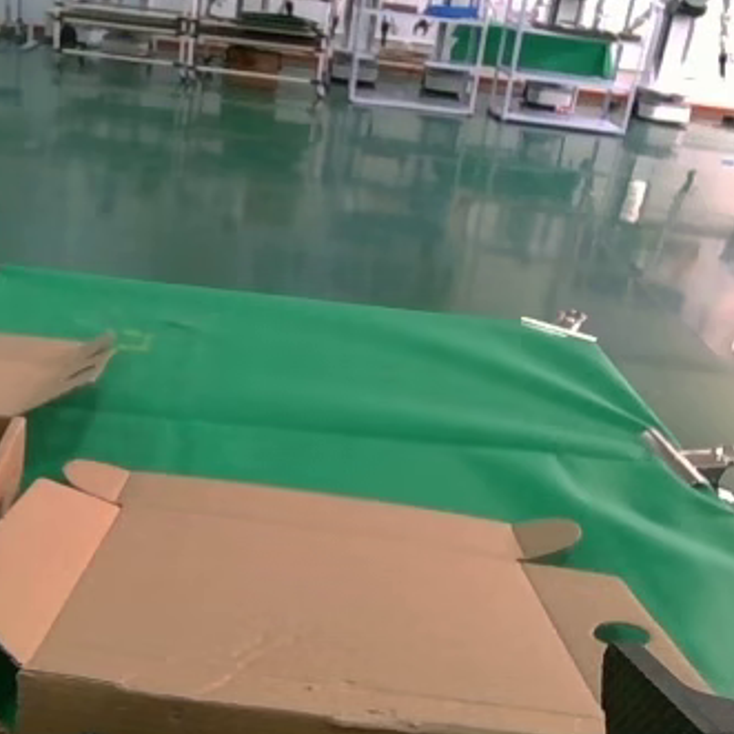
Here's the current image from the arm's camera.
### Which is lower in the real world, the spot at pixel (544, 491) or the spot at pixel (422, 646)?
The spot at pixel (544, 491).

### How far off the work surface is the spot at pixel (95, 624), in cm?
4.2 cm.

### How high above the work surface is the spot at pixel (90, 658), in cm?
4.8 cm.

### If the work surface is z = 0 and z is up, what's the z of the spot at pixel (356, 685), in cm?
4.6 cm.

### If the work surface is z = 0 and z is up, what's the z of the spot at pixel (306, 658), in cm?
4.3 cm.

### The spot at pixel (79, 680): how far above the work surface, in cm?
5.2 cm.

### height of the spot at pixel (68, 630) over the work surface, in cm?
4.4 cm.

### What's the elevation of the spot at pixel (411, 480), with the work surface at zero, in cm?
0.0 cm.

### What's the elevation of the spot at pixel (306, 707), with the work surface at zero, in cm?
5.1 cm.

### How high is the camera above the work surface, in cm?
31.7 cm.

